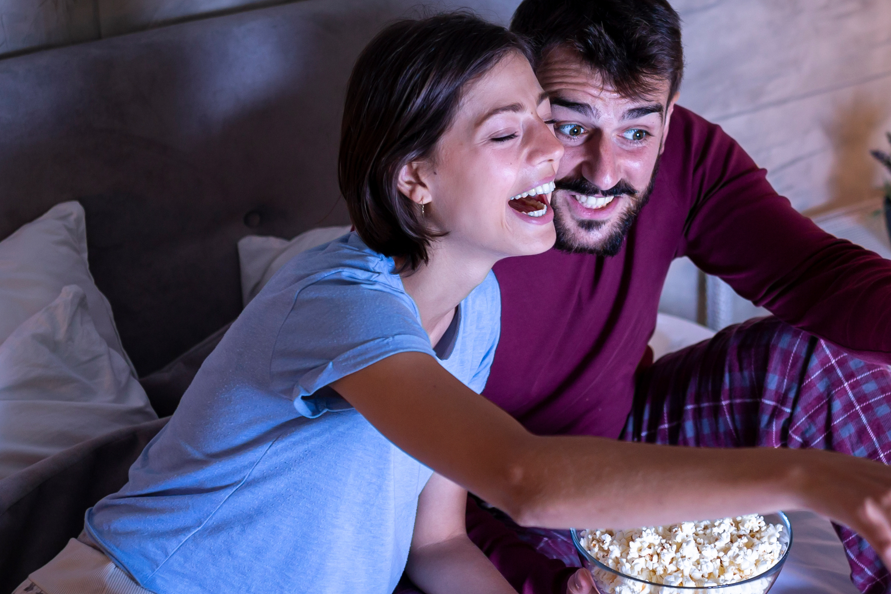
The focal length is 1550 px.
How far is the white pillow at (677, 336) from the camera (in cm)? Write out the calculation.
Edge pixels: (651, 335), (713, 335)
Physical span ≈ 9.1 cm
Span in pixels = 713 - 651 = 62 px
Distance from the camera = focal length × physical span / span in pixels = 1550 × 9.1 / 62 = 227.5 cm
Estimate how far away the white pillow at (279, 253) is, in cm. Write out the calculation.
Edge pixels: (243, 300), (346, 226)
Physical span ≈ 16.4 cm
Span in pixels = √((346 - 243)² + (300 - 226)²) = 127 px
Distance from the camera = focal length × physical span / span in pixels = 1550 × 16.4 / 127 = 200.2 cm
